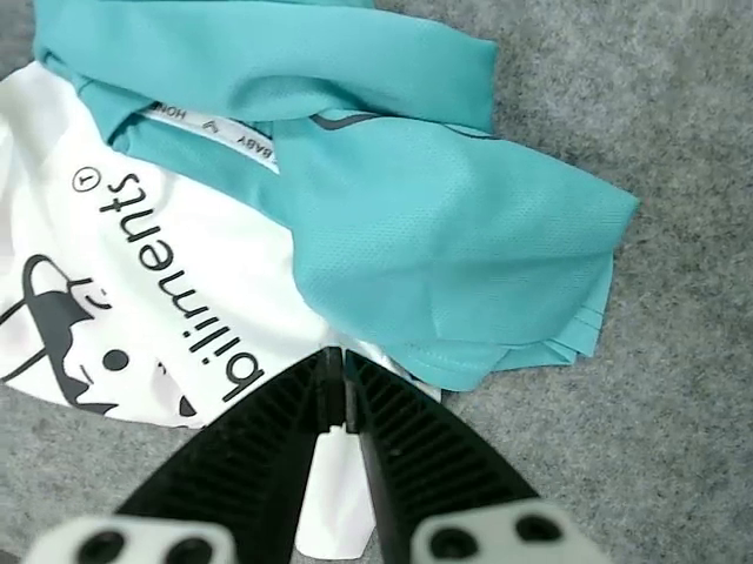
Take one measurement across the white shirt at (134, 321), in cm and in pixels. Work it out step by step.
Real size ≈ 10.2 cm
Opposite edges: (78, 406), (220, 194)
Apparent size = sqrt((220 - 78)^2 + (406 - 194)^2) = 255 px
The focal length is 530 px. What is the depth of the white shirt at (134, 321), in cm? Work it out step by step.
Depth = focal length * real size / apparent size = 530 * 10.2 / 255 = 21.2 cm
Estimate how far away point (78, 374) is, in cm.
21.3
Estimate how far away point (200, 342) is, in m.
0.200
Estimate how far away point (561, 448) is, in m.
0.256
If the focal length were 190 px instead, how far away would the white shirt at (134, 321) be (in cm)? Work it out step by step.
Depth = focal length * real size / apparent size = 190 * 10.2 / 255 = 7.6 cm
